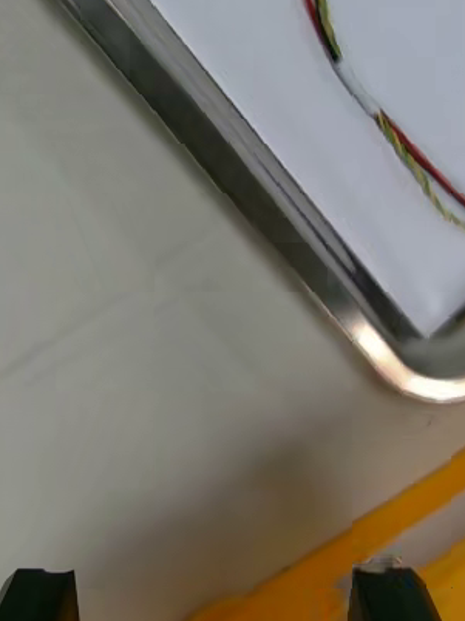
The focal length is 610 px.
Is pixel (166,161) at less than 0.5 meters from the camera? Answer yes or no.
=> Yes.
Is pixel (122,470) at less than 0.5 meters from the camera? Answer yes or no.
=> Yes.
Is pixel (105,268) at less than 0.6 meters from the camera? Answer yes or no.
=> Yes.
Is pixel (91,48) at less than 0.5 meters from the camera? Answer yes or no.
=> Yes.
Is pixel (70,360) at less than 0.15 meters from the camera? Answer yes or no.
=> No.
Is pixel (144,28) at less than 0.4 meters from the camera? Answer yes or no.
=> Yes.
